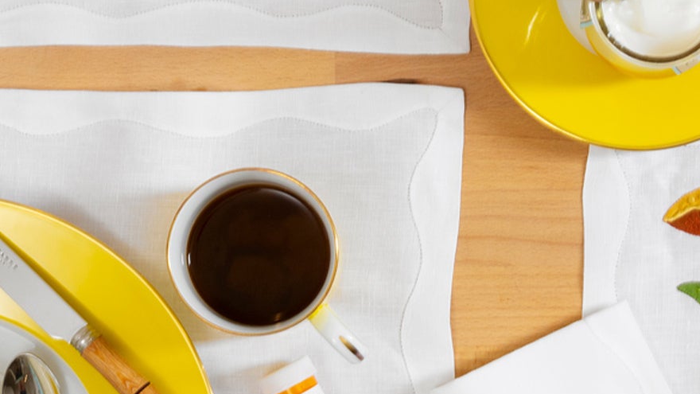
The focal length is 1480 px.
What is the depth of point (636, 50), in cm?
66.7
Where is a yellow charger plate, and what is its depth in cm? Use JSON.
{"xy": [651, 97], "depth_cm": 69.6}
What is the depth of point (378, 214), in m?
0.72
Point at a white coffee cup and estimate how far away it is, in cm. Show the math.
Location: (308, 312)
Edge pixels: (187, 197), (363, 352)
Apparent size = √((363 - 187)² + (352 - 197)²) = 235 px
Real size ≈ 10.9 cm
Depth = focal length × real size / apparent size = 1480 × 10.9 / 235 = 68.6 cm
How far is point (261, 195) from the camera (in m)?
0.70
